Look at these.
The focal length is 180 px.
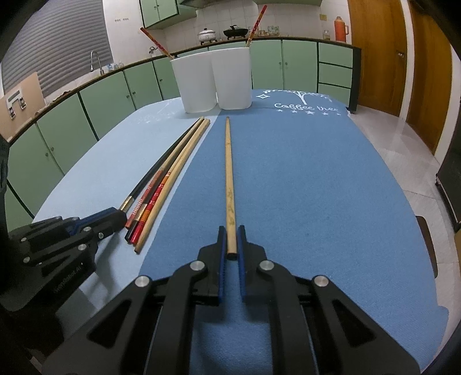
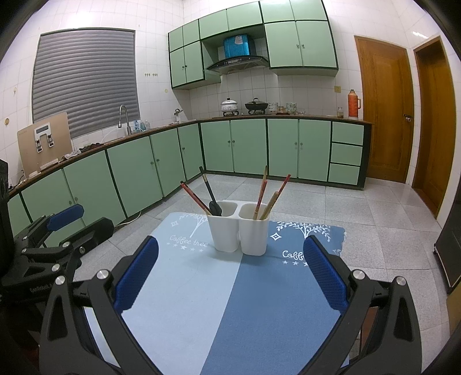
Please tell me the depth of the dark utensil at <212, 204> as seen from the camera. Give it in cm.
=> 46 centimetres.
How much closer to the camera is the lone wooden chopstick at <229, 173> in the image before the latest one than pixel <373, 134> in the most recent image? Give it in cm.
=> 156 centimetres.
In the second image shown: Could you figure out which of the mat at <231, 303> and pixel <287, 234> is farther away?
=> Pixel <287, 234>.
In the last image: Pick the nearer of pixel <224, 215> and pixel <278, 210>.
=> Pixel <224, 215>.
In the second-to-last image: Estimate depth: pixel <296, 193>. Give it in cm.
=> 15 centimetres.
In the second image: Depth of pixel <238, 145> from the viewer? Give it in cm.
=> 218 centimetres.
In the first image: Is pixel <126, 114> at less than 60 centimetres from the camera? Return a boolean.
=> False
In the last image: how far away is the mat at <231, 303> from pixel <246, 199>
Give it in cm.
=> 149 centimetres.
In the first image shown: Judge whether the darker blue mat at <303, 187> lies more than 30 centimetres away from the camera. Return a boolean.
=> False
